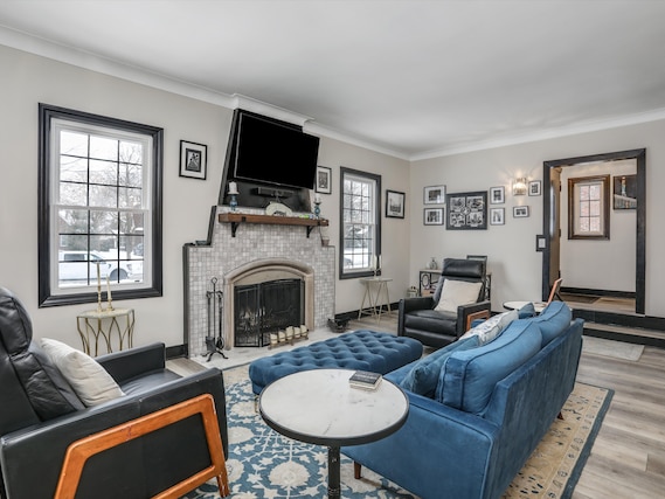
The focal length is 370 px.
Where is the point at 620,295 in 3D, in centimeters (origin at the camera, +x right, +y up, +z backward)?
(511, -81, -684)

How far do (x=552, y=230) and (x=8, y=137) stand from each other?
631 centimetres

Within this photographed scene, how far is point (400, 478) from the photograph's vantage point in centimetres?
171

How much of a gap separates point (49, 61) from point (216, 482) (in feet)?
11.4

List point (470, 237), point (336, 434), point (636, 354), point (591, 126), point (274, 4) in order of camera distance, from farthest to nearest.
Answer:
point (470, 237)
point (591, 126)
point (636, 354)
point (274, 4)
point (336, 434)

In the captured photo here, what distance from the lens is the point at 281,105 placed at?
4463 millimetres

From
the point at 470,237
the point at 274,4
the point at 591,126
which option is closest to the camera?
the point at 274,4

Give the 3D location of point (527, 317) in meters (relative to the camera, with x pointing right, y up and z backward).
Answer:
(1.36, -0.47, -2.66)

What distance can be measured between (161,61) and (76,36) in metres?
0.66

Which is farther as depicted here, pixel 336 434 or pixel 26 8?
pixel 26 8

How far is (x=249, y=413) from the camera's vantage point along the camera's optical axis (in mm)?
2636

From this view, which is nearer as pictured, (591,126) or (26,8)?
(26,8)

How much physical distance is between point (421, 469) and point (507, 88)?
12.6ft

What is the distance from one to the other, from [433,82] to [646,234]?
337cm

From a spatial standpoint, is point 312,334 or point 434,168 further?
point 434,168

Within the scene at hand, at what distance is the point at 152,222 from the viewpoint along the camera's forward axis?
3659mm

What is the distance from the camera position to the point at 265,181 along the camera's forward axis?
14.7ft

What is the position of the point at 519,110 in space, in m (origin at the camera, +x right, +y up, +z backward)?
(2.28, 1.70, -4.65)

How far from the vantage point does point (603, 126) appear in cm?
504

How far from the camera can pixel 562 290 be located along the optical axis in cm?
748

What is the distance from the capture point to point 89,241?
3341mm

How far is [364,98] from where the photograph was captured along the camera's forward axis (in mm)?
4256

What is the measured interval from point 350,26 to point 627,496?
3.33 m
